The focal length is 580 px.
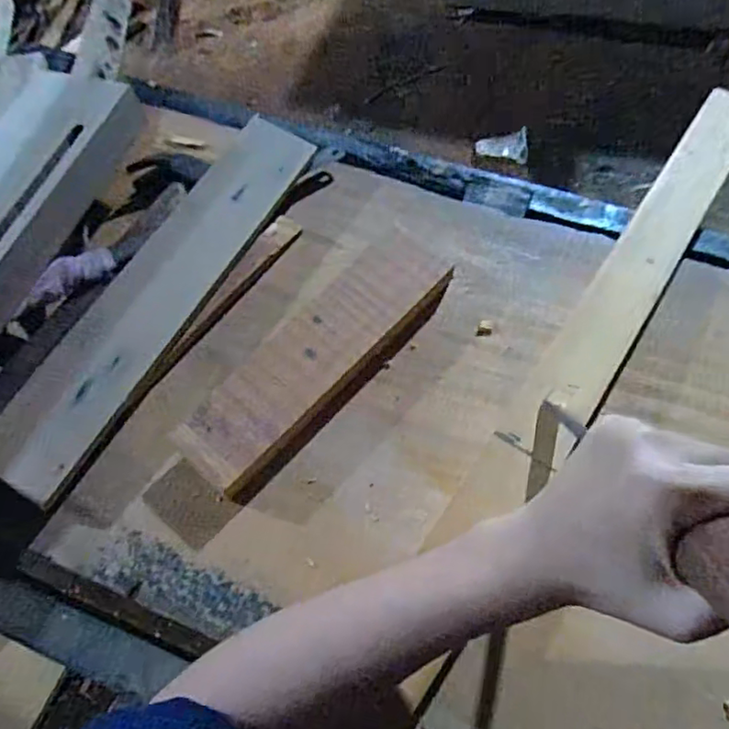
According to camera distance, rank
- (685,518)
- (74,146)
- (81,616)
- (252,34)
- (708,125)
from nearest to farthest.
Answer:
(685,518)
(81,616)
(74,146)
(708,125)
(252,34)

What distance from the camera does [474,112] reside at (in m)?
1.868

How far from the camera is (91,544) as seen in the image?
15.31 inches

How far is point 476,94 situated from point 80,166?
1.639 meters

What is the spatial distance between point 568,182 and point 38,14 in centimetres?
166.9

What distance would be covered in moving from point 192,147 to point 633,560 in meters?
0.526

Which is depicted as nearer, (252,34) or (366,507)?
(366,507)

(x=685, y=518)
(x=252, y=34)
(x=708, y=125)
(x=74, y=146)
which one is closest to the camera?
(x=685, y=518)

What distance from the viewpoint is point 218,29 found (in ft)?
5.921

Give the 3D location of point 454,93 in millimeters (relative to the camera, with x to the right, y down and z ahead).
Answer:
(282, -847, 1848)

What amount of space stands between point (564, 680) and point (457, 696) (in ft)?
0.214

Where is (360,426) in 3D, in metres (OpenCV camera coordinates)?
(-0.003, 0.047, 0.429)

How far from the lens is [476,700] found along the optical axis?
1.127 feet

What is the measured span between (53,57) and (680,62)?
1783 mm

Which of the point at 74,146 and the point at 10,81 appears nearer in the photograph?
the point at 74,146

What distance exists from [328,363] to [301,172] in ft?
0.649

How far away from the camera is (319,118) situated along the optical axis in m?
1.595

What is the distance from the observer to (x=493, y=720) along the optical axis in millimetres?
339

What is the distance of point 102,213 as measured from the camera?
1.677 feet

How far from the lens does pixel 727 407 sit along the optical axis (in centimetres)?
43.7

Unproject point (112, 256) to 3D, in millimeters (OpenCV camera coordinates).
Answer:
(-206, -88, 471)

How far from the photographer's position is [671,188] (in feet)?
1.662

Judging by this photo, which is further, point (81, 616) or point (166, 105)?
point (166, 105)
